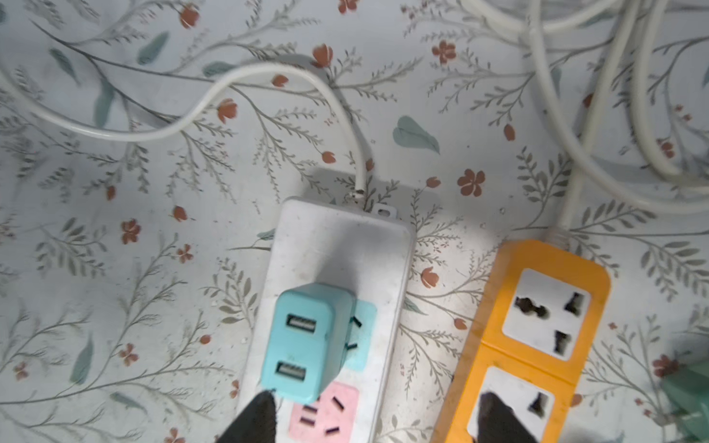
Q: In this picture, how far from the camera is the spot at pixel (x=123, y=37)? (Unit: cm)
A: Roughly 25.9 centimetres.
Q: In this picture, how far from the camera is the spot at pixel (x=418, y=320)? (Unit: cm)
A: Roughly 19.7 centimetres.
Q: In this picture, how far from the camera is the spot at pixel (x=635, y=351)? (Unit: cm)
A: Roughly 17.0 centimetres.
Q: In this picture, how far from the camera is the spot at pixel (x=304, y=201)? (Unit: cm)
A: Roughly 18.6 centimetres.
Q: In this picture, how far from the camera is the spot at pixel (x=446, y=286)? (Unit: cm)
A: Roughly 19.5 centimetres.
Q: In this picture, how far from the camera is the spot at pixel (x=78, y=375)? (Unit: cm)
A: Roughly 24.2 centimetres.
